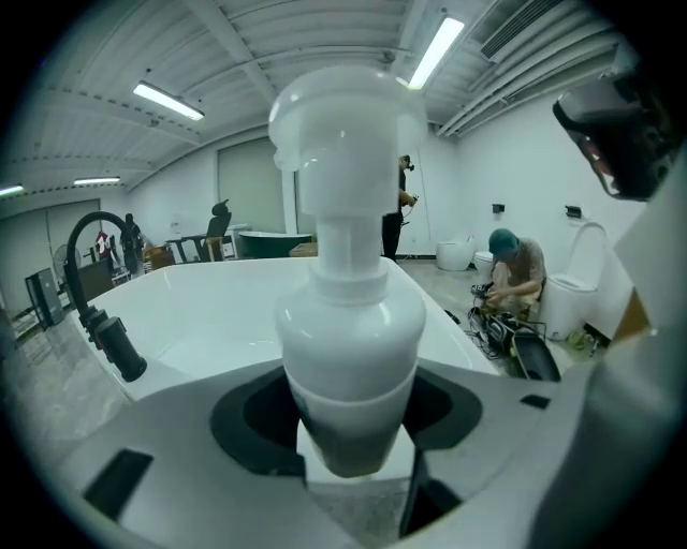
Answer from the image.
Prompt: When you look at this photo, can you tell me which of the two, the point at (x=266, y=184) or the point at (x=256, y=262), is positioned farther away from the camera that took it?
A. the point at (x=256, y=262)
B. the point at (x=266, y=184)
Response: B. the point at (x=266, y=184)

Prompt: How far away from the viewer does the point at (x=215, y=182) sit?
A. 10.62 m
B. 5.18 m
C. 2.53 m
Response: C. 2.53 m

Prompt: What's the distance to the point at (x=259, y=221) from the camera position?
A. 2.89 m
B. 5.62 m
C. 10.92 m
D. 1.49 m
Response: A. 2.89 m

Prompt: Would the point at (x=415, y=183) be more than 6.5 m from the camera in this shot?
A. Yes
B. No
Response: B. No

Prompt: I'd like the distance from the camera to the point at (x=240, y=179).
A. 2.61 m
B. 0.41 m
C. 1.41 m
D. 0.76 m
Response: A. 2.61 m

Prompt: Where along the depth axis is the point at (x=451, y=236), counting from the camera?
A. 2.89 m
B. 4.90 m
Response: A. 2.89 m

